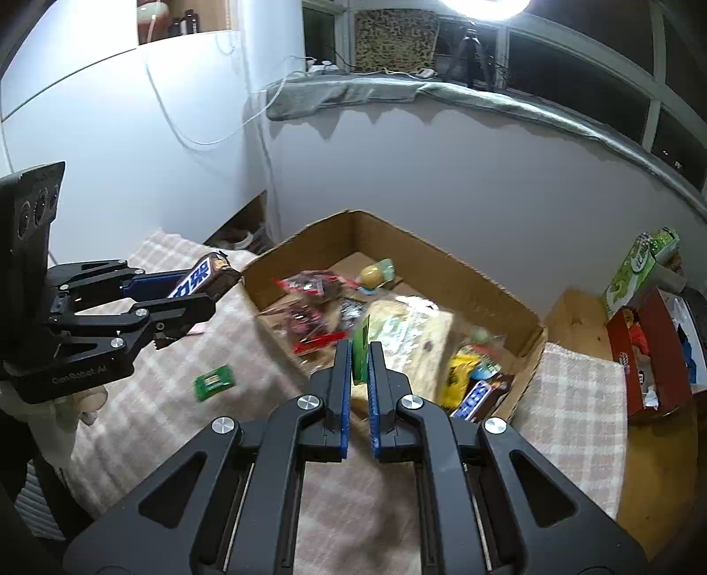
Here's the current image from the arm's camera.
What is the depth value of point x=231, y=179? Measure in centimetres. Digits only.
65.2
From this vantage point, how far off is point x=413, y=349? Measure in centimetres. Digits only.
21.4
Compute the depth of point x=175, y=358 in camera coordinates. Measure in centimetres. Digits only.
25.2
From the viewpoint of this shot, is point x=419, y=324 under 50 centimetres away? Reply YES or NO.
YES
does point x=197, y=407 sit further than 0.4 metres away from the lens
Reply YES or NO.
NO
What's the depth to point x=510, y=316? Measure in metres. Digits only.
0.226
